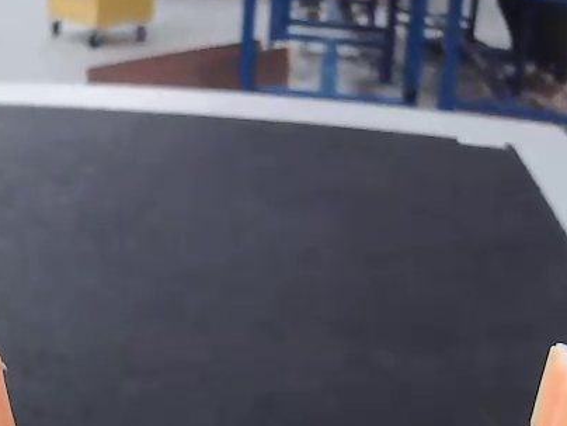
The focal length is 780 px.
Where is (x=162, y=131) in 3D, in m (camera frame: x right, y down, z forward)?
(-0.145, -0.098, 0.919)

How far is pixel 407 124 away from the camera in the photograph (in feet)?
3.380

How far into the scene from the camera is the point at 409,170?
850 millimetres

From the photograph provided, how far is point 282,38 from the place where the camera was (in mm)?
4089

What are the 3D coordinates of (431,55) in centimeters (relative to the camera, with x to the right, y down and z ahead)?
(86.9, -92.8, 438.7)

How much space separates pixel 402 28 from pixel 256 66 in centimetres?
171.5

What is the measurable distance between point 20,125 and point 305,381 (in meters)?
0.593

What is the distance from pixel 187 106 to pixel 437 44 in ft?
11.918

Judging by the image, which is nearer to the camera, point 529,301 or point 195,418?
point 195,418

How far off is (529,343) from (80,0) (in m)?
4.240

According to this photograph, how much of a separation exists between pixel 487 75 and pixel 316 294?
3.621m

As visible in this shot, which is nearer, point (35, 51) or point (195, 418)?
point (195, 418)

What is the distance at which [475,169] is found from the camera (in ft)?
2.861

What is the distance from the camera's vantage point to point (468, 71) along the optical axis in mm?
4375

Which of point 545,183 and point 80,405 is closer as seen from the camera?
point 80,405

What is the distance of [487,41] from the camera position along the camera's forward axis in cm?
531.1

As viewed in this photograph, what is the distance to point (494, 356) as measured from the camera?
0.509 meters

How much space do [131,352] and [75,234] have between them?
18.8cm

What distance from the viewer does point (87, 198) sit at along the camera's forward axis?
712mm

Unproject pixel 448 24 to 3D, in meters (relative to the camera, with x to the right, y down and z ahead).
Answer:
(0.685, -0.786, 3.061)

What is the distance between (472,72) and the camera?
4.373 metres

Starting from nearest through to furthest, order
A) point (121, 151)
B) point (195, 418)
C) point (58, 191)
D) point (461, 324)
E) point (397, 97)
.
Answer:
point (195, 418)
point (461, 324)
point (58, 191)
point (121, 151)
point (397, 97)

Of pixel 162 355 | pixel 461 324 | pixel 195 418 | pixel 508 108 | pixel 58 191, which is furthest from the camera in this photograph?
pixel 508 108
